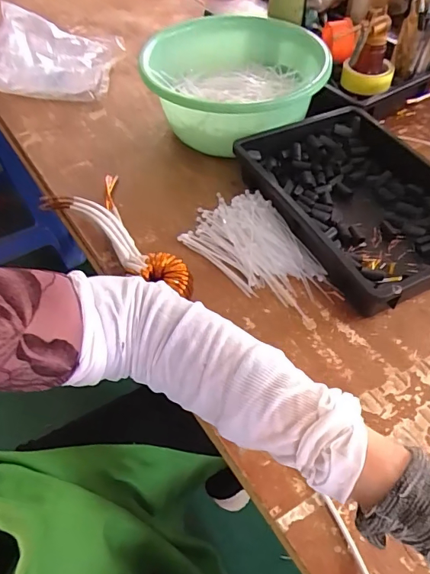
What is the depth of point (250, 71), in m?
0.709
